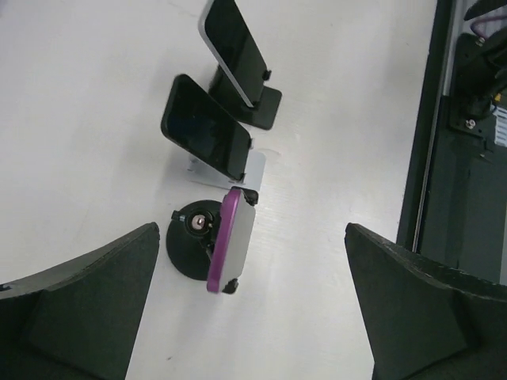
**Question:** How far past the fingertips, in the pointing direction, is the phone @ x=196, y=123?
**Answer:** 191 mm

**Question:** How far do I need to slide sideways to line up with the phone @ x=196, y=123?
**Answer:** 63 mm left

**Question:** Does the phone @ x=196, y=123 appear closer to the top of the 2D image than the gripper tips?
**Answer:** yes

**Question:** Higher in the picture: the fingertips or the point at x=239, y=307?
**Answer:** the fingertips

